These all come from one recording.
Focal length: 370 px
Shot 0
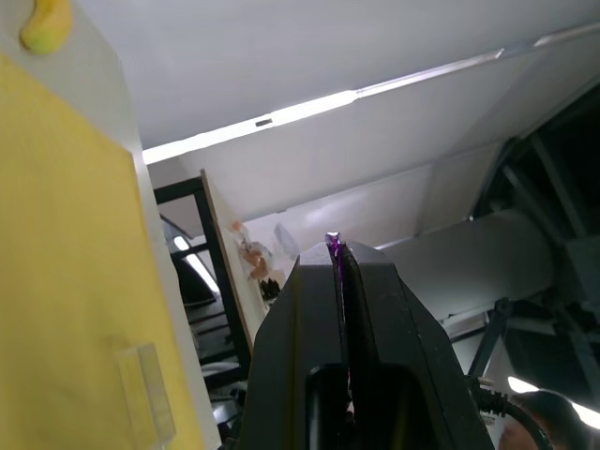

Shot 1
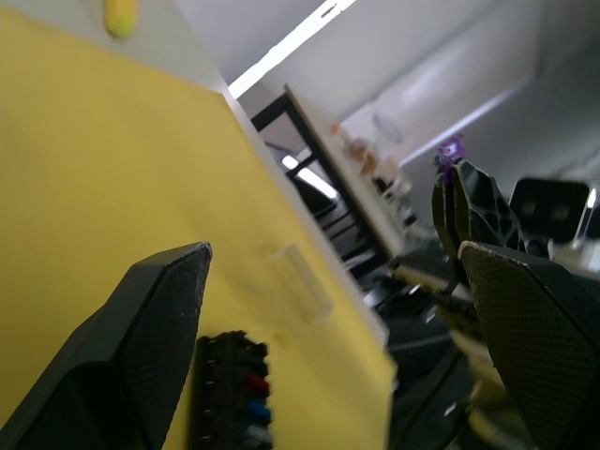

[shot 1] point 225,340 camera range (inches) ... 9.6
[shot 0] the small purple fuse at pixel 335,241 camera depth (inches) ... 3.8
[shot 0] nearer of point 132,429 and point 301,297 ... point 301,297
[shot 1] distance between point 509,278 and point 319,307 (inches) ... 14.0
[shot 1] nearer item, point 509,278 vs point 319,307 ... point 509,278
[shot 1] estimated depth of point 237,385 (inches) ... 8.6
